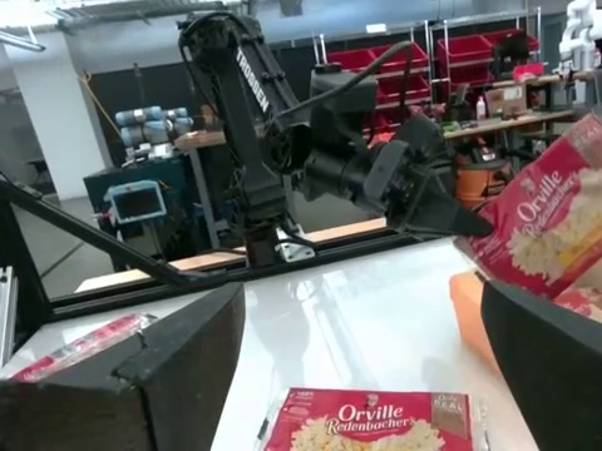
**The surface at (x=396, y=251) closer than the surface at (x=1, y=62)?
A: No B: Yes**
B

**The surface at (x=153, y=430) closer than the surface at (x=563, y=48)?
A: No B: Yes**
B

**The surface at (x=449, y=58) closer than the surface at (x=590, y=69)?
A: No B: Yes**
A

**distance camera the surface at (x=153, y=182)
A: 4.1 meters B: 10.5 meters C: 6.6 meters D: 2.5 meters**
D

